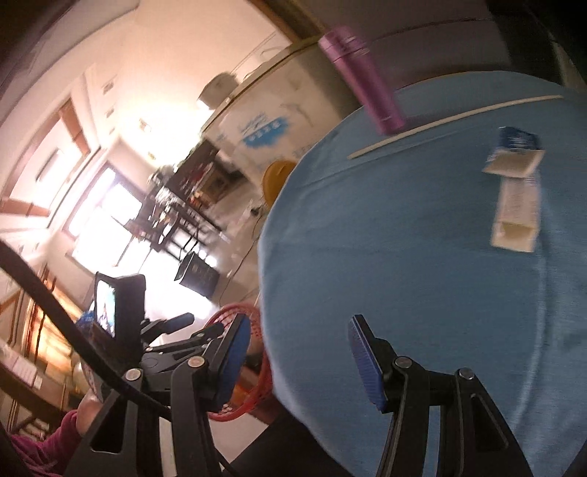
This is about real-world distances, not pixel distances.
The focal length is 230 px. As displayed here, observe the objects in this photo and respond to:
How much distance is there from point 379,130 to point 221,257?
180.2 centimetres

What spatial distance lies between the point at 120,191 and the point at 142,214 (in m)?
1.04

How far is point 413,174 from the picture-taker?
255mm

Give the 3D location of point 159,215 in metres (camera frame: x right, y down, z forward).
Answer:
(-2.695, -0.854, 3.744)

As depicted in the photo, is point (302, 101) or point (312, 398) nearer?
point (312, 398)

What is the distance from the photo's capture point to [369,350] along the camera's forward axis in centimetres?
8.2

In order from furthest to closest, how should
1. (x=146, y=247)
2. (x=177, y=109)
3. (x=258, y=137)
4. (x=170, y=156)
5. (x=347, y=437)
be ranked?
1. (x=146, y=247)
2. (x=170, y=156)
3. (x=177, y=109)
4. (x=258, y=137)
5. (x=347, y=437)

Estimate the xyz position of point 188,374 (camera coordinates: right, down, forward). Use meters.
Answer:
(-0.039, 0.041, 0.065)

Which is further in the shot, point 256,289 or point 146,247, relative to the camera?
point 146,247

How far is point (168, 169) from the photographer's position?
379.7 cm

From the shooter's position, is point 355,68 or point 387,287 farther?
point 355,68

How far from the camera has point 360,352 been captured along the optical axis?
3.53 inches

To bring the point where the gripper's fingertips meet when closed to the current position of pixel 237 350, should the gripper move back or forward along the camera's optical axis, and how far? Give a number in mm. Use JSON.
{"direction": "back", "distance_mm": 37}

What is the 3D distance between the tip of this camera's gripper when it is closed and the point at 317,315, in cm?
10.8

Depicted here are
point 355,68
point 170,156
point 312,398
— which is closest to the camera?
point 312,398

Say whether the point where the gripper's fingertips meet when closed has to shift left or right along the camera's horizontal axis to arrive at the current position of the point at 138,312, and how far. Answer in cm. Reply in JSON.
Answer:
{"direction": "left", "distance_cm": 12.9}

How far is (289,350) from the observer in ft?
0.75

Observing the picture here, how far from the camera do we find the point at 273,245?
354 mm

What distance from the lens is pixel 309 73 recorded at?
70.7 centimetres

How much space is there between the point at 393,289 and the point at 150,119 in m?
4.12

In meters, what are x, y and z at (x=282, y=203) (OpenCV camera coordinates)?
(-0.029, -0.103, 0.412)

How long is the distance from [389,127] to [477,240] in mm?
276

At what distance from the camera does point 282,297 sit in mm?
280

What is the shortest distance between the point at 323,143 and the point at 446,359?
50.2 centimetres

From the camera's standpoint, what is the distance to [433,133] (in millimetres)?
273

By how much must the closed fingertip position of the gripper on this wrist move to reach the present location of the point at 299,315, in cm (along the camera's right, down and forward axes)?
(0.1, 2.6, 11.8)

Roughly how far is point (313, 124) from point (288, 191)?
2.520ft
